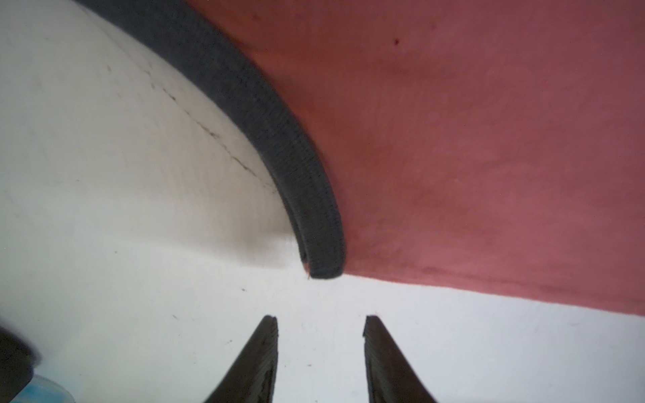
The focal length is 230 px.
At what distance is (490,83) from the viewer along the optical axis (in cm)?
7.1

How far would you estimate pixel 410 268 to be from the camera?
0.356 ft

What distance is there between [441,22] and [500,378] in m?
0.192

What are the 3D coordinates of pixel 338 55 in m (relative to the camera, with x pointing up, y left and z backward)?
(0.042, -0.005, -0.070)

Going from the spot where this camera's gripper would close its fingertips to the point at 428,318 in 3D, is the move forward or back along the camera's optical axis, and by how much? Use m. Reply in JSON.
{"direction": "forward", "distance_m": 0.030}

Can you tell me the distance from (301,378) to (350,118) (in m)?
0.167

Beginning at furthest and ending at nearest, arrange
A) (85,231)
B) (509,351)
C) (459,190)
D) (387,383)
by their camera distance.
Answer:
(509,351) → (85,231) → (459,190) → (387,383)

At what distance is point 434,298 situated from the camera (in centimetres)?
11.7

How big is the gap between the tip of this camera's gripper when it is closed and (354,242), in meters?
0.038

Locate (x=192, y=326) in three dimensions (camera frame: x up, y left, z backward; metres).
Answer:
(-0.073, 0.081, -0.141)

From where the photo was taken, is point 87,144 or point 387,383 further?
point 87,144

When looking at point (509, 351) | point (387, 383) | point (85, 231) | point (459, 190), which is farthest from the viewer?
point (509, 351)

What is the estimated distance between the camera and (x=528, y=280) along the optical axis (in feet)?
0.351

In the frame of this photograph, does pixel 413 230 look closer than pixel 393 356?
No

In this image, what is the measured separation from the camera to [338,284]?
11.8 centimetres

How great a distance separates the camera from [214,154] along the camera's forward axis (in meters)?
0.090

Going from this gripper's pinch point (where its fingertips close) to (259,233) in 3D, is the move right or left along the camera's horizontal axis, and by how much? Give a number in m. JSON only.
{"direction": "left", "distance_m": 0.028}

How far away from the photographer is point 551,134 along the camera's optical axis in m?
0.077

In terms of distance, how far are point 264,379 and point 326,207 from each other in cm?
5.9

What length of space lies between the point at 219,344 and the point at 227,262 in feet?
0.227

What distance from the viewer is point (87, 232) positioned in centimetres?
11.2

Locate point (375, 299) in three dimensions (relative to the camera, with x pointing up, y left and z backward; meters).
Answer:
(-0.049, -0.029, -0.121)

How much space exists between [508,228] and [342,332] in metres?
0.100

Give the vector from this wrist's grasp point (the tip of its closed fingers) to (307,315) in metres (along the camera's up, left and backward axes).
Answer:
(-0.010, 0.008, -0.035)

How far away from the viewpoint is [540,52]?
67mm
